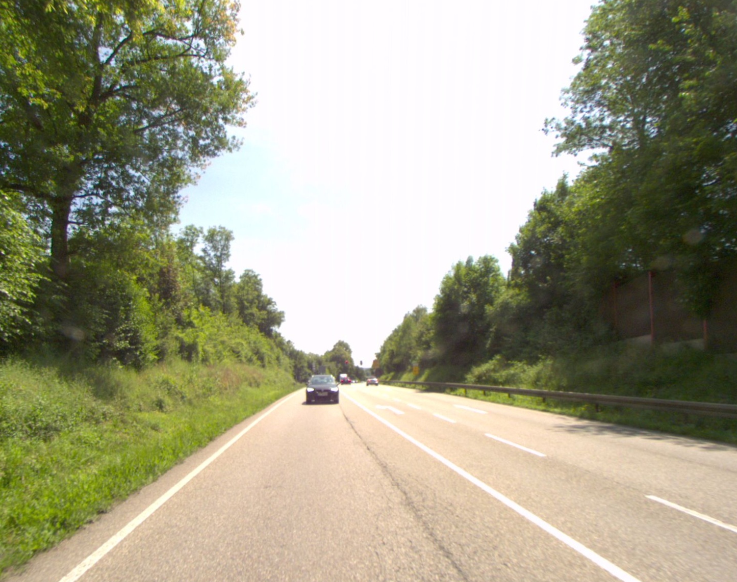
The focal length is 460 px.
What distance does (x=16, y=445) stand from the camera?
259 inches

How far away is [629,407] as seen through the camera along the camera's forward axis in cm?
1642

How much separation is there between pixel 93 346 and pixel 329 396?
42.7ft

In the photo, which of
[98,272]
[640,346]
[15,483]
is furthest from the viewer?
[640,346]

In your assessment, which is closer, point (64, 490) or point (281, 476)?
point (64, 490)

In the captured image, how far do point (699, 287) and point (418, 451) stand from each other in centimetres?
1346

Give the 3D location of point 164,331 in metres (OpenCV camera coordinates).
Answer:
(-9.42, 1.80, 20.20)

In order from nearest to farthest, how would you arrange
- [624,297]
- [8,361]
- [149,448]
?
[149,448] < [8,361] < [624,297]

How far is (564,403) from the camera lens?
20.0m

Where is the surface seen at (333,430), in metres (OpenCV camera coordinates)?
(-1.02, 3.86, 12.39)

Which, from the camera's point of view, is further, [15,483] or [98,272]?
[98,272]

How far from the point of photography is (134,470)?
7.04m

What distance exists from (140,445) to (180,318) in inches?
699

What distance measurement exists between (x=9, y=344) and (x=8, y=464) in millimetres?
5680

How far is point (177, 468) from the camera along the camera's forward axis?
733 centimetres

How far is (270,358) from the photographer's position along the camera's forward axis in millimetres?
57078

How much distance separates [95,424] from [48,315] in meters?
4.53

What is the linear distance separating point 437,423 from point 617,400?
19.1 feet

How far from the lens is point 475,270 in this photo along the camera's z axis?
44.1 meters

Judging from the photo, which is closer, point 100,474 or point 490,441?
point 100,474

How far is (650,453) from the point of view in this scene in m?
9.13

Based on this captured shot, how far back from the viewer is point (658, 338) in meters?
21.6

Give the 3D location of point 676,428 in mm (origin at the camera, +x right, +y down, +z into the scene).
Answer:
(7519, 3512, 12233)
